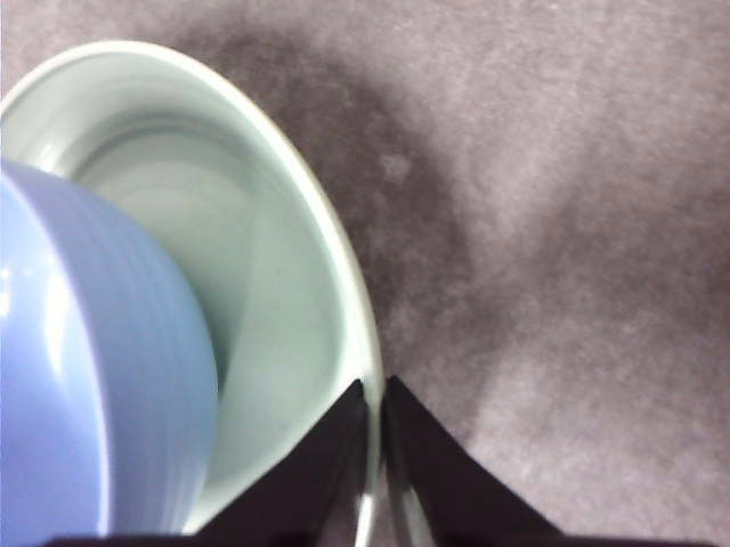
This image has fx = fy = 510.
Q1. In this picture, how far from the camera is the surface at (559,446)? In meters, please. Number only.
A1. 0.130

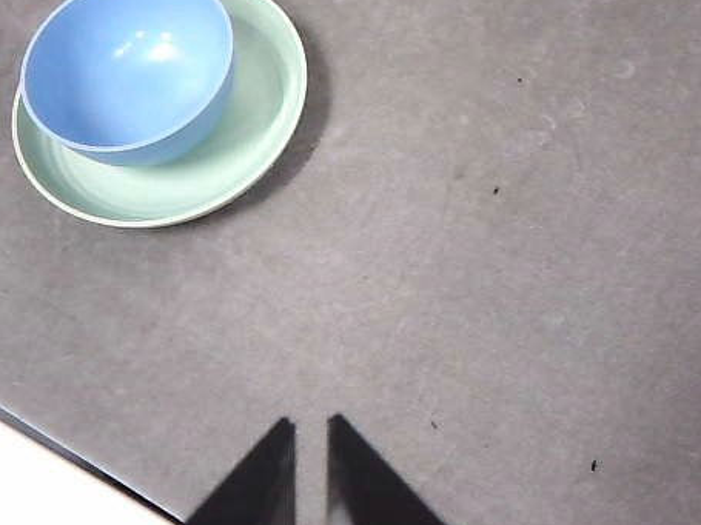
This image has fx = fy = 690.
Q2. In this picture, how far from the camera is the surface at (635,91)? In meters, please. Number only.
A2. 0.450

